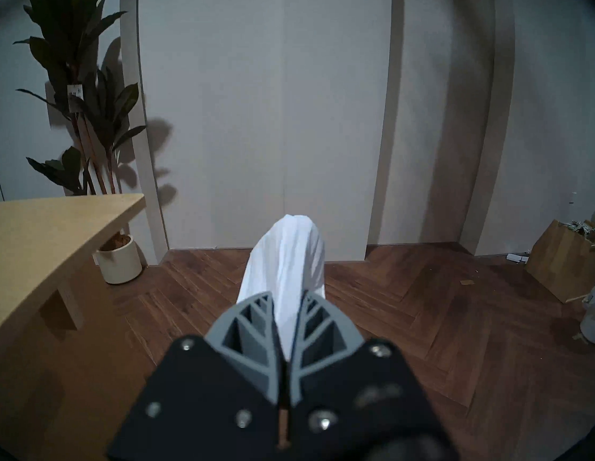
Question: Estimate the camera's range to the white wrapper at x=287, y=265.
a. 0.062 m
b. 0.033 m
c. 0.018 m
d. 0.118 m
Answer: d

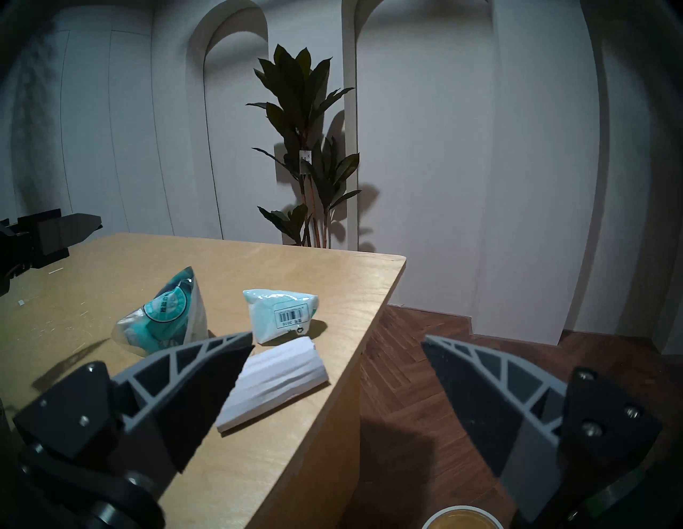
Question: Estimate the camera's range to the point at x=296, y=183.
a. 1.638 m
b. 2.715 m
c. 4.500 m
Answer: a

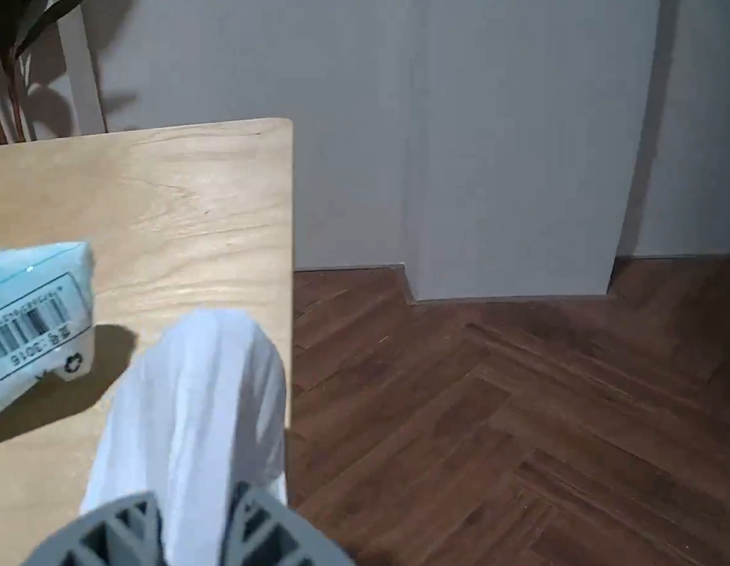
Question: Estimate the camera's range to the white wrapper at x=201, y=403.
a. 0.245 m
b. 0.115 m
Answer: b

